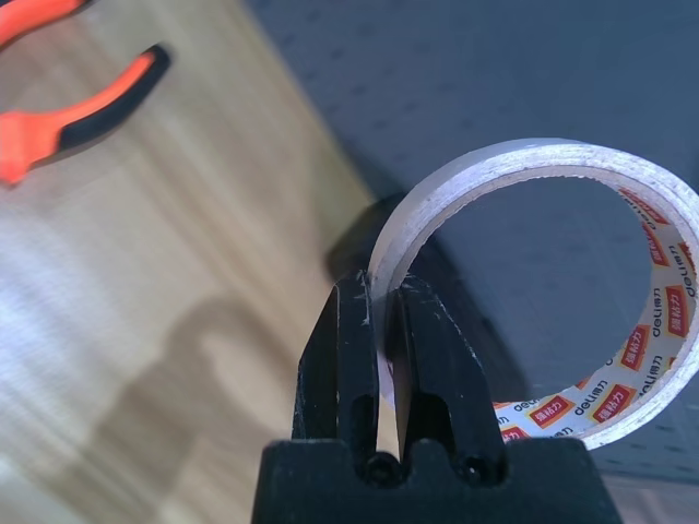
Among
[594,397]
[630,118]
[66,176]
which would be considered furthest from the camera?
[630,118]

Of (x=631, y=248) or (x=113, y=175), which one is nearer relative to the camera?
(x=113, y=175)

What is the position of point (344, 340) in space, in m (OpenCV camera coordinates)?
(-0.001, 0.017, 0.091)

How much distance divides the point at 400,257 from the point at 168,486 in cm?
14.0

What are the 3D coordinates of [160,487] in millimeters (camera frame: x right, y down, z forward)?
(-74, 90, 169)

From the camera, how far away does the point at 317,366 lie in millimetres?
85

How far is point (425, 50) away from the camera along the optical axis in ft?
0.776

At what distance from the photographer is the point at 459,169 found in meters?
0.101

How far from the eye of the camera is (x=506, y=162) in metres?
0.097

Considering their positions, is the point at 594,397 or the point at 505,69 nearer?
the point at 594,397

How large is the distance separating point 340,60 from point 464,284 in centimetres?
17.2

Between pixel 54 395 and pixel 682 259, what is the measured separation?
206mm

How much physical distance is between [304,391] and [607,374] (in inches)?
4.31

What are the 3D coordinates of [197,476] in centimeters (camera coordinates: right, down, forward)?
(-6.3, 9.1, 18.0)

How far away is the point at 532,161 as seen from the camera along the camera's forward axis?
0.097 metres

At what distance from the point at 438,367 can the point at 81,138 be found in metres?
0.173

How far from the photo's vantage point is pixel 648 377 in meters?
0.127

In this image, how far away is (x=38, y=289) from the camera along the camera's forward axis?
0.157 meters

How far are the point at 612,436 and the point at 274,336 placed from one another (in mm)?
149

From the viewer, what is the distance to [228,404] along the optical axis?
19.7cm

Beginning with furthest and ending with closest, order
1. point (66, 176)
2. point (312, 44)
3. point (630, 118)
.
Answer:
point (312, 44)
point (630, 118)
point (66, 176)

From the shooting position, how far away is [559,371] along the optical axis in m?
0.334

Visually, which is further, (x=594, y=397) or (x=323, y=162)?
(x=323, y=162)
